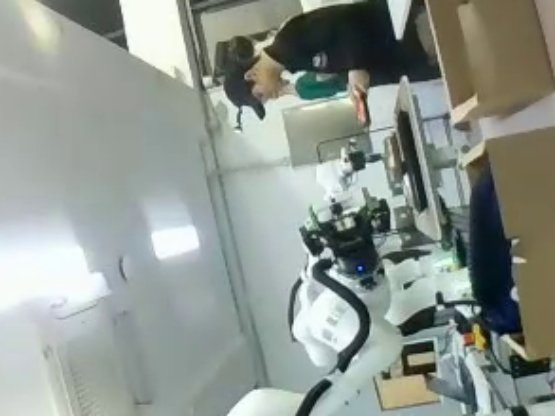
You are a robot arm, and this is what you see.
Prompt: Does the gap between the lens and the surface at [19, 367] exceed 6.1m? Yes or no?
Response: No

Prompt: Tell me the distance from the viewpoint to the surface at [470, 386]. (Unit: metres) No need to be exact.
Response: 2.76

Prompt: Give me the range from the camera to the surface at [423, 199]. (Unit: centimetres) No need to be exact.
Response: 250

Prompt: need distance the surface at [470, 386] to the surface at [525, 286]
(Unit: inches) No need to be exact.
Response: 89

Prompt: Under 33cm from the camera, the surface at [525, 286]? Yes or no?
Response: No

